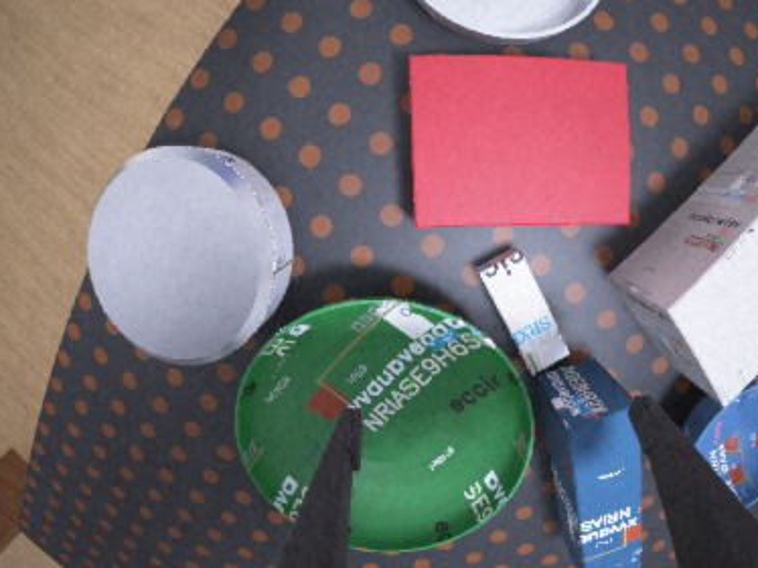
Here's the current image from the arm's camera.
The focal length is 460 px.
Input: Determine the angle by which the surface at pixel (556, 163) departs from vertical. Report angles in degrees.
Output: 90
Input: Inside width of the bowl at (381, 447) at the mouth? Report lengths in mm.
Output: 117
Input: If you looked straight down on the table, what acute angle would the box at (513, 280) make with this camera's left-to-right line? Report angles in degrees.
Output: 60
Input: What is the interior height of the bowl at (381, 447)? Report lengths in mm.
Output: 30
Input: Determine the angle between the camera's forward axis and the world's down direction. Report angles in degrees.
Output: 14
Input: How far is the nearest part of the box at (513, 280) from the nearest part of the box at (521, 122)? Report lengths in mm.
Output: 11
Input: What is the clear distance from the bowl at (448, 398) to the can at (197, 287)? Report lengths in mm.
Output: 6
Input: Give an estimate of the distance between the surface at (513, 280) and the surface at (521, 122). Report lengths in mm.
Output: 61
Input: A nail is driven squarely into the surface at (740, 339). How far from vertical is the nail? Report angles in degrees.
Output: 0
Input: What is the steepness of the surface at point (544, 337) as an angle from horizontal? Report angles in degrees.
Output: 0
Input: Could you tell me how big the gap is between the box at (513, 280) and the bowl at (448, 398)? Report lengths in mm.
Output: 12
